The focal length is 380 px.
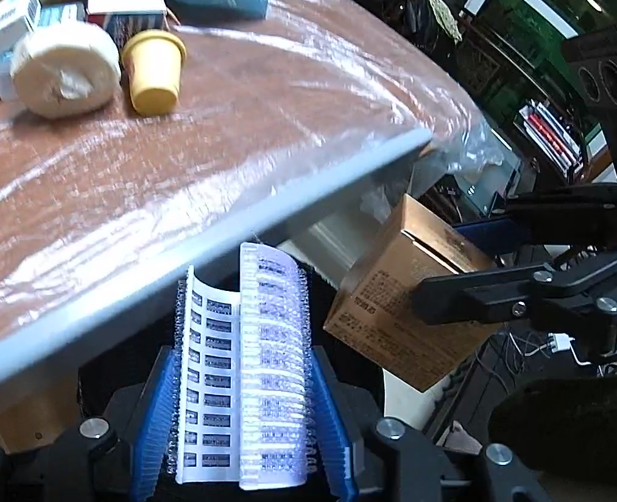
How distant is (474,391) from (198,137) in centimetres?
109.9

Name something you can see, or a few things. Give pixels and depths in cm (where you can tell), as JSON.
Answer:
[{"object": "black-lined round bin", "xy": [357, 377]}, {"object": "purple bristly hair roller", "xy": [275, 371], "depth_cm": 9.1}]

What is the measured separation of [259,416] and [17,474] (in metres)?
0.058

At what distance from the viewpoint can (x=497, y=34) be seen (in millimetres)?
1797

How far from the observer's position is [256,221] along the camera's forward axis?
5.65 inches

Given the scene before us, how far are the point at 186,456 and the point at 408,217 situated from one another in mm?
110

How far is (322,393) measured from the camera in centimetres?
9.1

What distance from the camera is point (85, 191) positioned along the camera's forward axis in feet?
0.452

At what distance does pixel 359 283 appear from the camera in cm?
14.1

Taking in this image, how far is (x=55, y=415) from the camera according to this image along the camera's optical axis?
1.166 feet

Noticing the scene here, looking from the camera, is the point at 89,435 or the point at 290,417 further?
the point at 290,417

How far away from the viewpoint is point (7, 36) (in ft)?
0.407

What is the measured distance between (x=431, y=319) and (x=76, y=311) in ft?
0.392

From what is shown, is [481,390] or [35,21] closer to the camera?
[35,21]

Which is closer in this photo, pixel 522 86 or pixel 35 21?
pixel 35 21

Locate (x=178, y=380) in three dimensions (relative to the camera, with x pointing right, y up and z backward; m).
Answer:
(-0.035, -0.036, -0.094)

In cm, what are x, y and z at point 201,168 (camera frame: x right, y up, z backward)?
(-5.0, 4.0, -16.9)

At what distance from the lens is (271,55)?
0.826 feet
